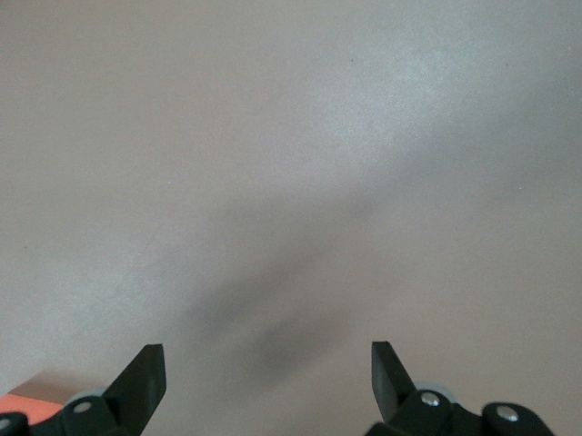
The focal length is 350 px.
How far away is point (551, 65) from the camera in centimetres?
27.4

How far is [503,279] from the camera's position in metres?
0.30

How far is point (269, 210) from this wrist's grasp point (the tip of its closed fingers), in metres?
0.16

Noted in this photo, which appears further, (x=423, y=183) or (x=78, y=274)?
(x=78, y=274)

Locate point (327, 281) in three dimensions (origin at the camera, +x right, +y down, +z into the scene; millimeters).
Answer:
(30, 54, 309)

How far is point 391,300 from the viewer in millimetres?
307

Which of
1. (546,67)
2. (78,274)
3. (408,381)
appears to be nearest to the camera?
(408,381)

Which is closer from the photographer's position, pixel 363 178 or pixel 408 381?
pixel 408 381

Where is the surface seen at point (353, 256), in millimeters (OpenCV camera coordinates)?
(52, 32, 305)

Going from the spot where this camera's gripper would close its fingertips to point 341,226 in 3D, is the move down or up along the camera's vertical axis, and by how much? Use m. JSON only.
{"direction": "up", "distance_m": 0.054}

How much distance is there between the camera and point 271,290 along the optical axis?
314 millimetres

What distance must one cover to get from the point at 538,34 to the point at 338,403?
13.86 inches

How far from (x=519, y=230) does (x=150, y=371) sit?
0.968 feet

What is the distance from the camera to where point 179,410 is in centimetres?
33.6

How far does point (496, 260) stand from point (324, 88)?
0.672 ft

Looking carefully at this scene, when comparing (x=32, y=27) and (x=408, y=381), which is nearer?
(x=408, y=381)

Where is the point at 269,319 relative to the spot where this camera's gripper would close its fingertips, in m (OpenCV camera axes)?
(-0.011, 0.031, 0.154)

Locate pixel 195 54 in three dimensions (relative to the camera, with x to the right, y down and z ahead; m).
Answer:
(-0.081, -0.138, 0.292)

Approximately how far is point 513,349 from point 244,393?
0.24 metres

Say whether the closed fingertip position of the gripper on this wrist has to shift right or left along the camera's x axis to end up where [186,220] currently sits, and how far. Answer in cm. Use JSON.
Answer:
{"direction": "left", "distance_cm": 8.3}

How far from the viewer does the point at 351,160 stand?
0.29m

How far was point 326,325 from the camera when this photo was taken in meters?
0.32

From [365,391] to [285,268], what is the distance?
0.445 ft

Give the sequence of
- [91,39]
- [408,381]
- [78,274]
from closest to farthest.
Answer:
[408,381] < [91,39] < [78,274]

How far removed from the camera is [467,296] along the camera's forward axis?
0.990ft

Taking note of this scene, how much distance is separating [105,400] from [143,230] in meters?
0.22

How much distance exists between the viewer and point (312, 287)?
31.1 cm
